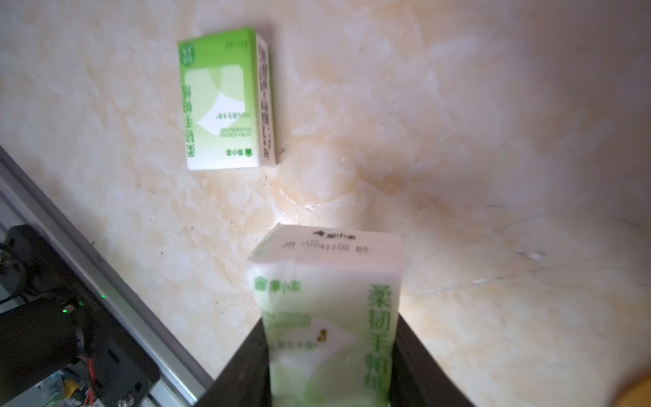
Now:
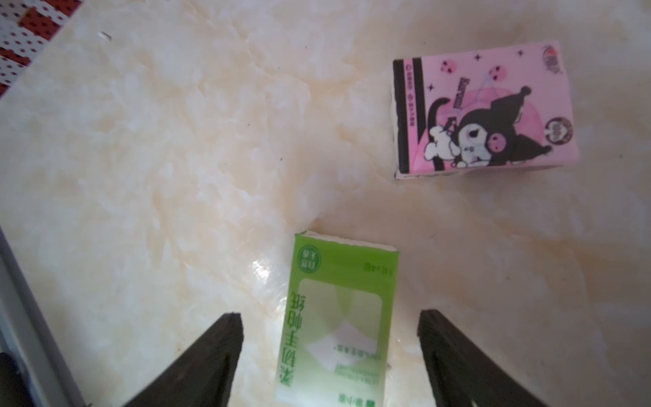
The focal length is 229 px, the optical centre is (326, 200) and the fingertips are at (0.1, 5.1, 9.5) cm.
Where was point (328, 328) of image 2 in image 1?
[209, 103]
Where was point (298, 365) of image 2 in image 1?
[196, 138]
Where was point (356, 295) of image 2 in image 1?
[223, 70]
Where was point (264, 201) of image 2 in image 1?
[169, 44]
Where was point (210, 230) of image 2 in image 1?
[136, 83]
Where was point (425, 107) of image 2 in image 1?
out of view
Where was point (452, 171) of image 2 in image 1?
out of view
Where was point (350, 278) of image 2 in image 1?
[217, 58]
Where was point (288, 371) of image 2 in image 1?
[191, 146]
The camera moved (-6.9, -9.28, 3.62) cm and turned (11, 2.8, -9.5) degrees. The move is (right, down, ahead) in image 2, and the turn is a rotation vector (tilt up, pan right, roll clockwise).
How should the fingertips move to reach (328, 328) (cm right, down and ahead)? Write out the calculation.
Same point in image 1: (209, 103)
Lens distortion: small, but non-square pixels can throw off triangulation
Depth: about 10.4 cm
Right of the camera: about 0.1 cm
Down from the camera: about 5.4 cm
From the fingertips = (right, down, depth) - fingertips = (0.1, 5.4, 10.4) - (0.1, 5.1, 9.5) = (0.0, 0.3, 0.9) cm
Between the fingers? maybe
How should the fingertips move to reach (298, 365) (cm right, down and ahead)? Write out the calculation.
Same point in image 1: (196, 138)
Lens distortion: small
Without the rotation = (196, 138) rotated by (-11, -2.8, 9.5) degrees = (195, 161)
Parallax in y = 161 - 365 = -204 px
Pixels from centre = 161 - 200 = -39 px
Depth = (focal length * move down - pixels from centre * move ahead) / parallax = (229 * (-9.28) - (-39) * 3.62) / (-204) = (-2125.12 - (-141.18)) / (-204) = -1983.94 / (-204) = 9.7 cm
Right of the camera: about -1.2 cm
Down from the camera: about 6.6 cm
From the fingertips = (right, down, depth) - fingertips = (-1.2, 6.6, 9.7) - (0.1, 5.1, 9.5) = (-1.3, 1.5, 0.2) cm
Between the fingers? maybe
